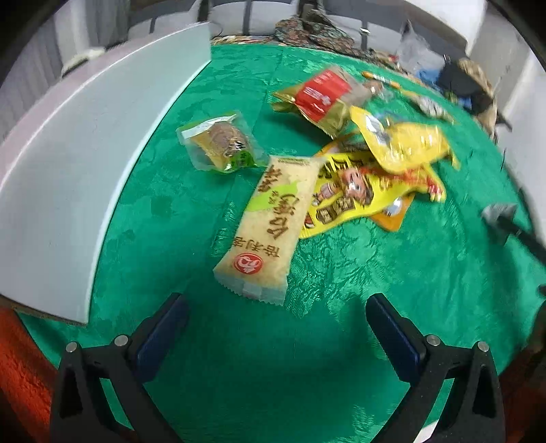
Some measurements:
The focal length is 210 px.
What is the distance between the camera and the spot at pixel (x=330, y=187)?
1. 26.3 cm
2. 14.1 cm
2
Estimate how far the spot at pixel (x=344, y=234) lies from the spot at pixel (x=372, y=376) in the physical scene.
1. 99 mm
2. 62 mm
1
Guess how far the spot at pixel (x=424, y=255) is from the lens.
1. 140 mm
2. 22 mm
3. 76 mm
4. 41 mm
1
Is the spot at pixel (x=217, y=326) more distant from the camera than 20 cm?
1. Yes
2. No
2
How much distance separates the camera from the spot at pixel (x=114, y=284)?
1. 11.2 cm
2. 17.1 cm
1
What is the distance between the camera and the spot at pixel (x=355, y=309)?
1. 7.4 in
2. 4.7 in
2
